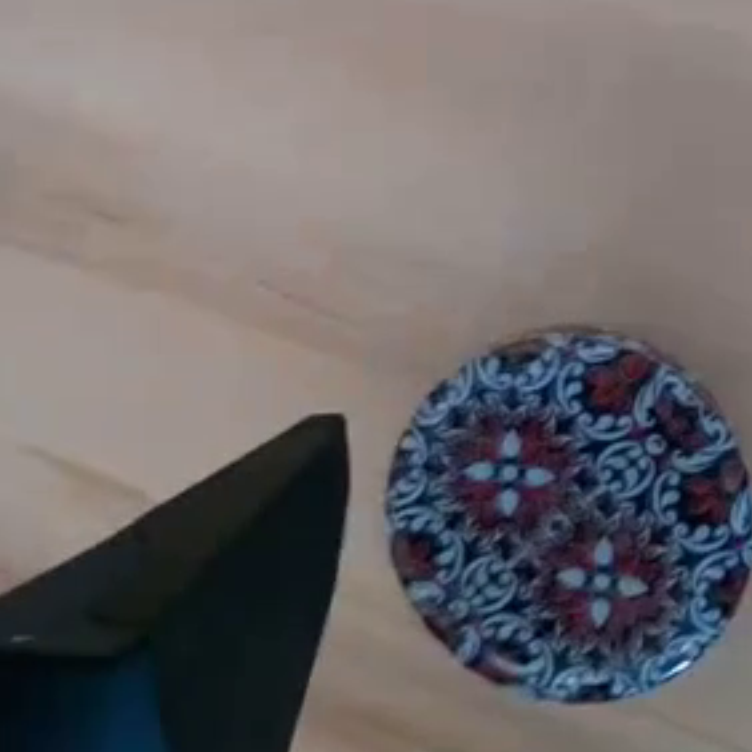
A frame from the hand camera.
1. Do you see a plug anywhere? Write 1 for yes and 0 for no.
0
